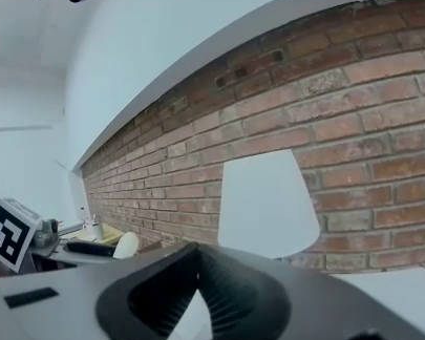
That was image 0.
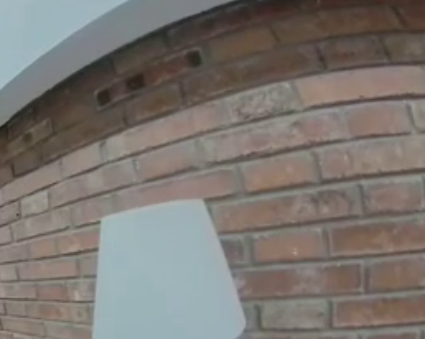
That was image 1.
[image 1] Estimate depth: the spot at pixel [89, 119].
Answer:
It's 50.8cm away.
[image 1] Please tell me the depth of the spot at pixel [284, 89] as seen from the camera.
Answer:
Maybe 45.2cm.
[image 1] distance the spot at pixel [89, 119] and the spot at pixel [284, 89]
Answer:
Approximately 37.0cm.
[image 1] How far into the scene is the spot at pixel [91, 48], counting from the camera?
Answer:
It's about 43.1cm away.
